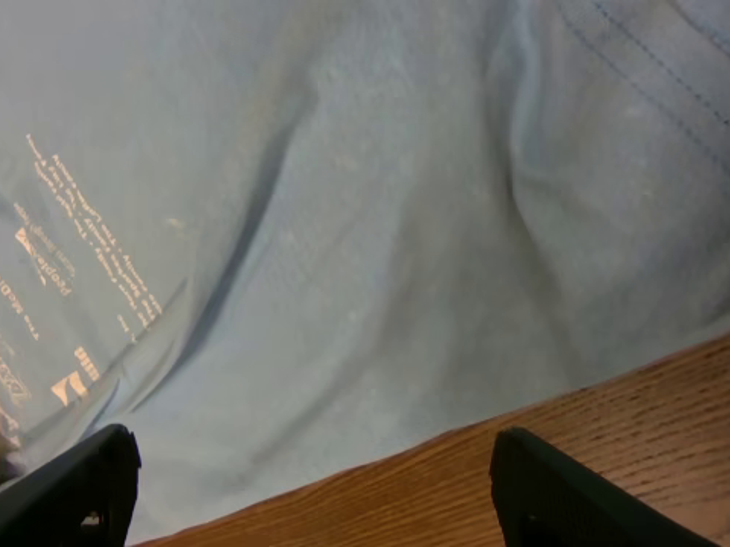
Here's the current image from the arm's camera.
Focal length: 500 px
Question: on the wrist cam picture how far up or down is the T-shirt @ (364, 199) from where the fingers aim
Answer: 2 centimetres up.

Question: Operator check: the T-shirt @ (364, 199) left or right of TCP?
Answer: Right.

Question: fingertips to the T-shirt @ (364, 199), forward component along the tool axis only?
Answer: Approx. 10 centimetres.

